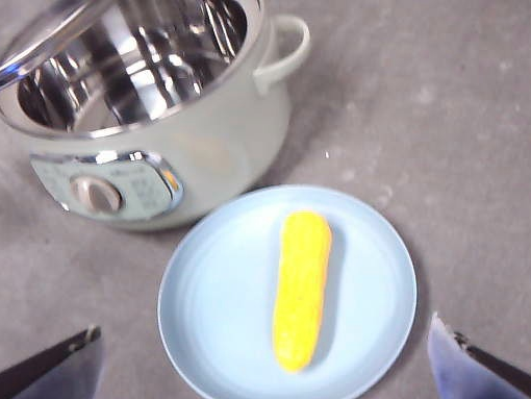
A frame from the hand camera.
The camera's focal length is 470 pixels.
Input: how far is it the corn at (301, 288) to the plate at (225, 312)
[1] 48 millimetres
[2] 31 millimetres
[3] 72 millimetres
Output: 3
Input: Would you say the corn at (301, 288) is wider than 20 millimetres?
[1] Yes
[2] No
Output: 1
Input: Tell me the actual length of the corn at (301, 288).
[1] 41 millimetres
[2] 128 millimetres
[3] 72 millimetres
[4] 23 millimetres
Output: 2
